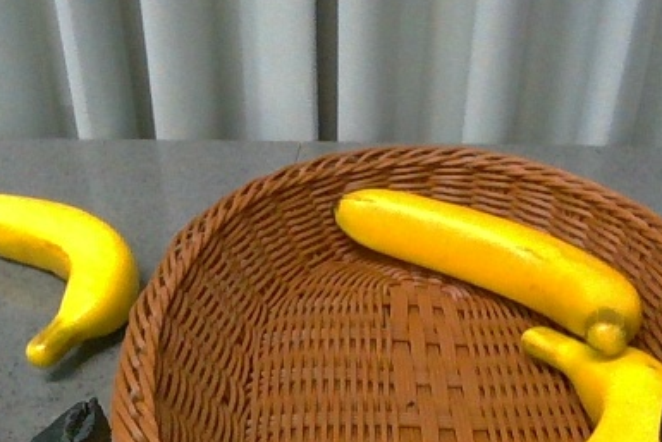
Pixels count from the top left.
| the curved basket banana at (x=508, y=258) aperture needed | 3.9 centimetres |
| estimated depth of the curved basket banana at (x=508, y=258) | 35.8 centimetres |
